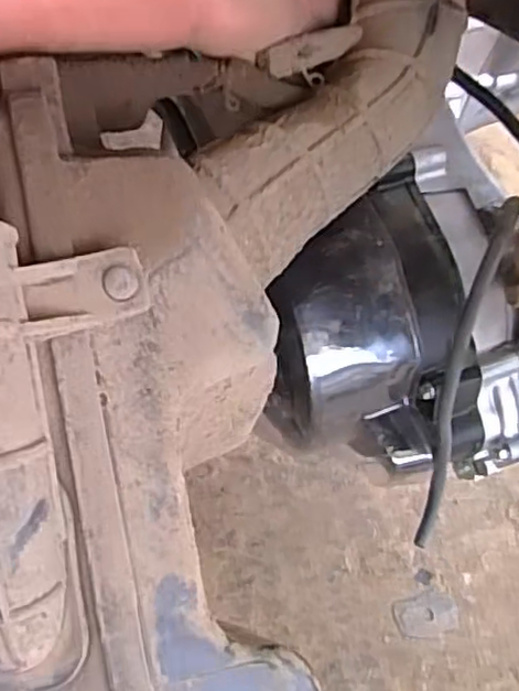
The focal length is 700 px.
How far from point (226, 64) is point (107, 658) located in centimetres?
22.7

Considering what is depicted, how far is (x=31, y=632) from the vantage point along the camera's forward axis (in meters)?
0.191

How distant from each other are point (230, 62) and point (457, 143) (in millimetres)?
182

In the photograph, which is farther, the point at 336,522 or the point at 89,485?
the point at 336,522

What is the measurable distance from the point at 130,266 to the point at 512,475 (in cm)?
54.6

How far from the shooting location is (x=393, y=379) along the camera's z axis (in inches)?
14.89

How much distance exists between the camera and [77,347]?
20.8 centimetres

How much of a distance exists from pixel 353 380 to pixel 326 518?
28.0 cm

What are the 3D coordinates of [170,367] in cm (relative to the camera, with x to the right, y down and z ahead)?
(-2.9, 0.8, 22.1)

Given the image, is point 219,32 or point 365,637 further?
point 365,637

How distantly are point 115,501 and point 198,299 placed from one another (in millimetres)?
71

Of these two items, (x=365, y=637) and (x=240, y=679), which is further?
(x=365, y=637)

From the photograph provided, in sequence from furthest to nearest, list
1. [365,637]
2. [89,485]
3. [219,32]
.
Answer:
1. [365,637]
2. [219,32]
3. [89,485]

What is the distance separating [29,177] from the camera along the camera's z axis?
0.216 metres

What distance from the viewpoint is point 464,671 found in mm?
563

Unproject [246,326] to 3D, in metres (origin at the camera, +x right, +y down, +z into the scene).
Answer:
(-0.005, -0.005, 0.231)

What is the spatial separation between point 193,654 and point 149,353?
9.6 cm

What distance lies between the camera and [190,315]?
0.227 metres

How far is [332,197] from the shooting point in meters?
0.296

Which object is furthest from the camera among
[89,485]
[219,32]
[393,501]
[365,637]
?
[393,501]

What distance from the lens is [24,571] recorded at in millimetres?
183

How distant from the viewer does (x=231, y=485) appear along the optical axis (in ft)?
2.098

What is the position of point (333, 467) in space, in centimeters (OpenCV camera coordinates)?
(6.9, 11.8, 65.1)
